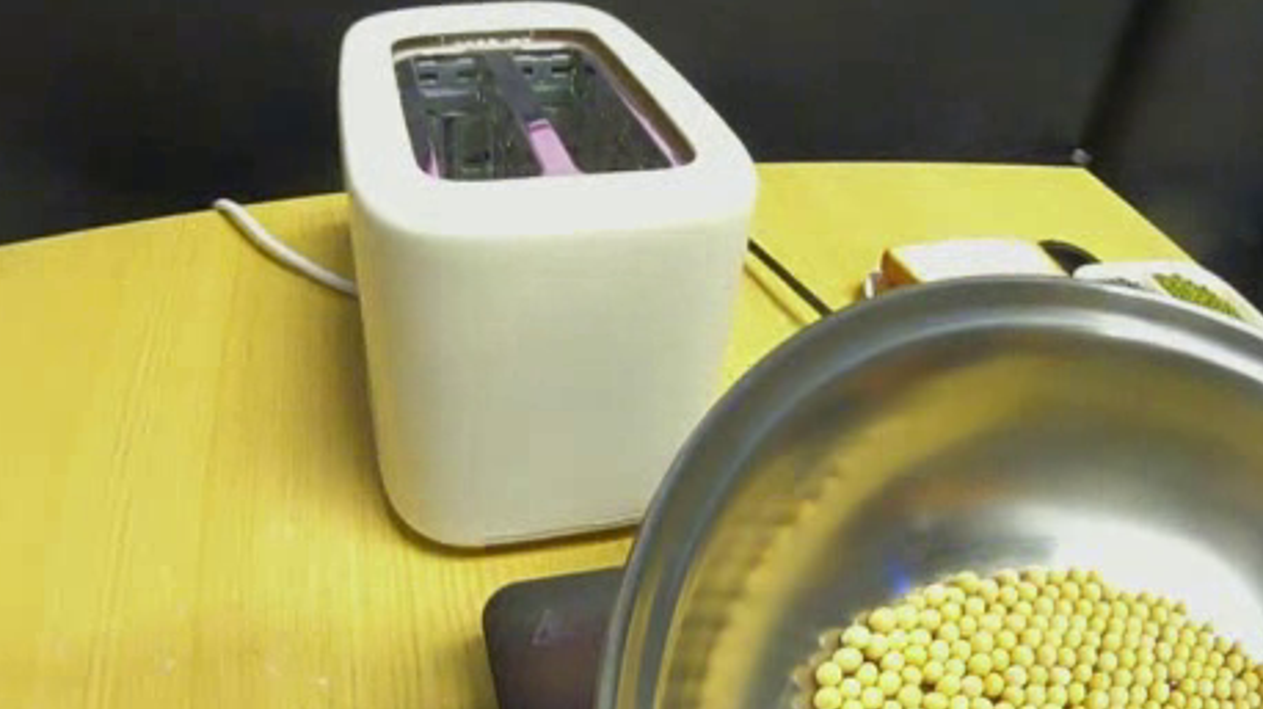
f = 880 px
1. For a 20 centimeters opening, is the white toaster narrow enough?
yep
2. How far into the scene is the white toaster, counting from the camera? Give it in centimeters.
Along the camera's viewing axis, the white toaster is 28.8 centimeters out.
